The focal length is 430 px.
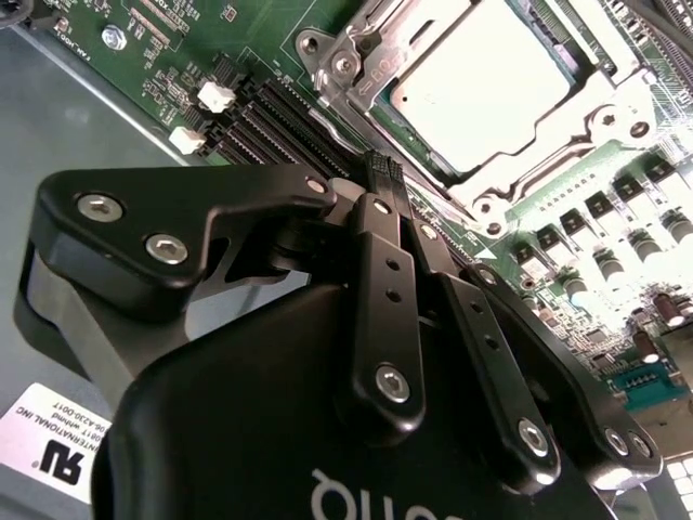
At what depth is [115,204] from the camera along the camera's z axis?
0.08 metres

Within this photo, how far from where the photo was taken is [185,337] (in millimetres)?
75

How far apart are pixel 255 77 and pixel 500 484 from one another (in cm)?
13.0

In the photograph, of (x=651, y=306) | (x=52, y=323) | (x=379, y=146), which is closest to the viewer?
(x=52, y=323)

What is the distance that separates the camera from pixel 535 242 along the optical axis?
16.9 centimetres

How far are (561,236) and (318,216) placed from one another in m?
0.10

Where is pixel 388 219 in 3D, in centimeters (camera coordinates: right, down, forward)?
(1.3, -1.1, 12.3)

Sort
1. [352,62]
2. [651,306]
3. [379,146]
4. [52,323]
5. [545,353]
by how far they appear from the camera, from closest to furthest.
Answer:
1. [52,323]
2. [545,353]
3. [352,62]
4. [379,146]
5. [651,306]

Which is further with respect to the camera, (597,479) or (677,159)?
(677,159)

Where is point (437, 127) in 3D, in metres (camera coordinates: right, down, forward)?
(0.031, -0.043, 0.142)

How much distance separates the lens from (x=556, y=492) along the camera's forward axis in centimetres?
7.6

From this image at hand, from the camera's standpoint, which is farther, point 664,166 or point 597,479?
point 664,166

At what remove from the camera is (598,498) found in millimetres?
80

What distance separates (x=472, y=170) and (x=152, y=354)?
120 millimetres

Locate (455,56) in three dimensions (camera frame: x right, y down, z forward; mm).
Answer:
(33, -61, 128)

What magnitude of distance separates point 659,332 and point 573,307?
0.131ft

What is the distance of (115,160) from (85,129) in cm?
1.6

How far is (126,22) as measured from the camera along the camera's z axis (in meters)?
0.15

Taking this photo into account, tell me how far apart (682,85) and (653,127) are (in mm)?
13

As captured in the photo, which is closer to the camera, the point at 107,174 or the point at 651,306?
the point at 107,174

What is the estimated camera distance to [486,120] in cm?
13.8

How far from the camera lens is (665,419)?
186mm

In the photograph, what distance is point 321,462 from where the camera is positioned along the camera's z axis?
0.06m
